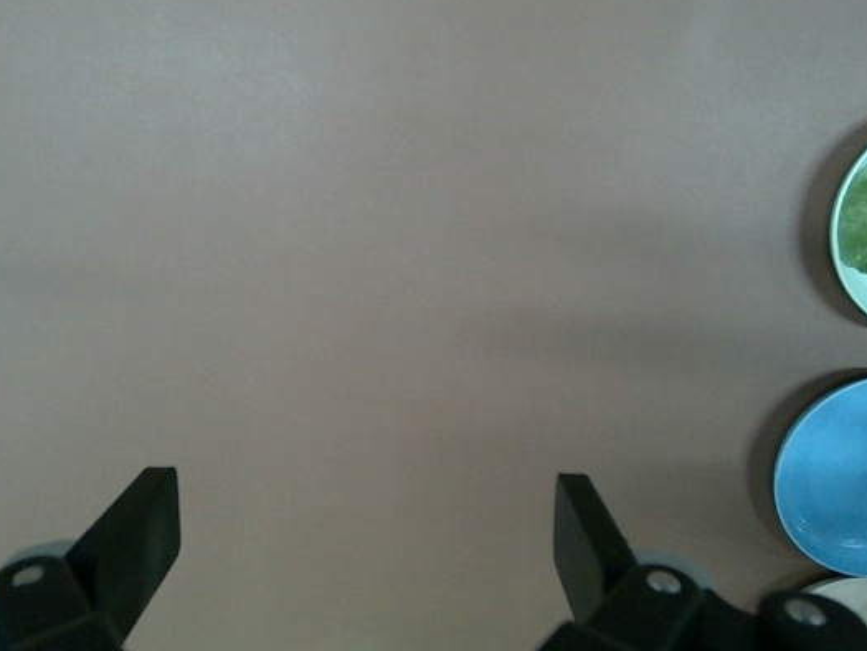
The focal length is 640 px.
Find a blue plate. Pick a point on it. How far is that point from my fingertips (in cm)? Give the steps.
Where the fingertips would meet: pixel (368, 503), depth ≈ 16.4 cm
Blue plate: pixel (852, 478), depth ≈ 58.8 cm
Ahead = object depth − fingertip depth = 58.8 − 16.4 = 42.4 cm
Right of the fingertips ≈ 42.2 cm
Down from the fingertips ≈ 13.9 cm
Straight-line distance = √(ahead² + right² + down²) = √(42.4² + 42.2² + 13.9²) = 61.4 cm
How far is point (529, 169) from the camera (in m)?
0.555
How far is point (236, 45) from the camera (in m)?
0.543
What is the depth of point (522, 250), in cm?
56.8
